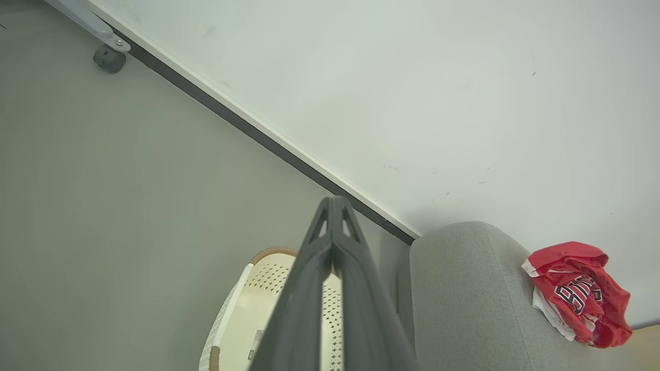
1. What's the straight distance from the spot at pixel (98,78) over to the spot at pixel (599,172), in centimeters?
126.5 cm
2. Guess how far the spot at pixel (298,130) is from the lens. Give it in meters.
0.685 m
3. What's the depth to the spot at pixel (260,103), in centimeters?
65.0 cm
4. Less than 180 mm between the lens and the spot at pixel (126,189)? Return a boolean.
False
